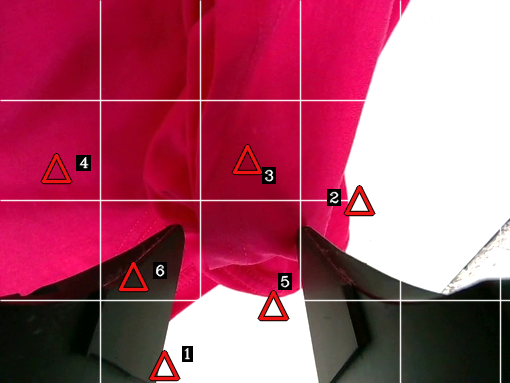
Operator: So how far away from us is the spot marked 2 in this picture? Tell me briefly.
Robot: 8.4 in.
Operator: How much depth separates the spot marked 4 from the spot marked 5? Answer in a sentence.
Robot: The spot marked 5 sits 4.5 in further back.
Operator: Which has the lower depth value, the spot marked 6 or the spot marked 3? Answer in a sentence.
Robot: The closer one is the spot marked 6.
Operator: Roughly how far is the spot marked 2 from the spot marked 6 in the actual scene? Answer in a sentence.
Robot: It comes to 6.5 in.
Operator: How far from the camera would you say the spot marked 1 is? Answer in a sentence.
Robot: It's about 9.7 in away.
